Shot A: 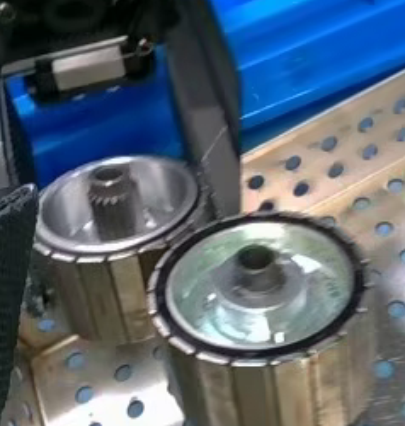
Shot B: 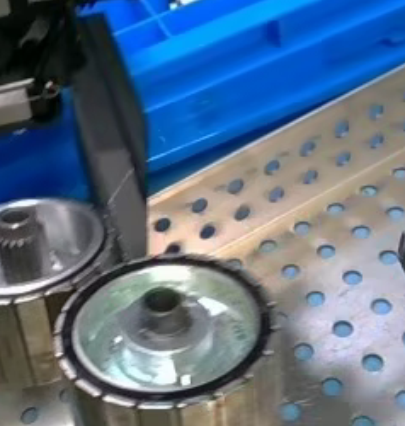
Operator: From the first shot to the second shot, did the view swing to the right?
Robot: yes
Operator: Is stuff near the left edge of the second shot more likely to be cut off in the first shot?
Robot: no
